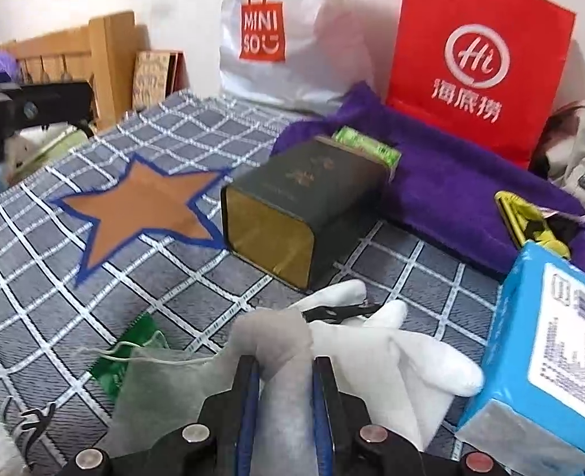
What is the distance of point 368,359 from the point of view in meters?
0.157

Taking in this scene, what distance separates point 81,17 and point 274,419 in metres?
1.356

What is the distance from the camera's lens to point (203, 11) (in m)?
0.663

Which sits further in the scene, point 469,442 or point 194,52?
point 194,52

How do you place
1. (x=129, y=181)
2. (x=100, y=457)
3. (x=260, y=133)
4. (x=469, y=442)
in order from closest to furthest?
(x=100, y=457) → (x=469, y=442) → (x=129, y=181) → (x=260, y=133)

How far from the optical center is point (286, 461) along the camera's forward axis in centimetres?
8.6

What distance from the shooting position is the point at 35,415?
146mm

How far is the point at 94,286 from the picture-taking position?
229 mm

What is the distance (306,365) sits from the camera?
0.353ft

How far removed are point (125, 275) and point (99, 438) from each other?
4.82 inches

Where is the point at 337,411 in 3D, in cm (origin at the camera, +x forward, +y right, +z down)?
(8.1, 1.2, 4.4)

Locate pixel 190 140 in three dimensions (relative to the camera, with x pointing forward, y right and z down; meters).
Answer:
(0.414, -0.127, -0.125)

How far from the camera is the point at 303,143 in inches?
11.49

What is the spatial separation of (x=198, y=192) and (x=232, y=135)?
131mm

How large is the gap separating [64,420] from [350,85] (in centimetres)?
49.2

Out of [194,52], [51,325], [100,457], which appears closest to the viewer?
[100,457]

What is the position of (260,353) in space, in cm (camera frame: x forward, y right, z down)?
(11.2, -1.1, 3.8)

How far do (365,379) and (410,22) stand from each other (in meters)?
0.447

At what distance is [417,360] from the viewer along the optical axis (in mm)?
164

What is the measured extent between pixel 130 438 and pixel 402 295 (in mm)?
208

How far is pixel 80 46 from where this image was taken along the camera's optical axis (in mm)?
804

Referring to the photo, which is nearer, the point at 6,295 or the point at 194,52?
the point at 6,295
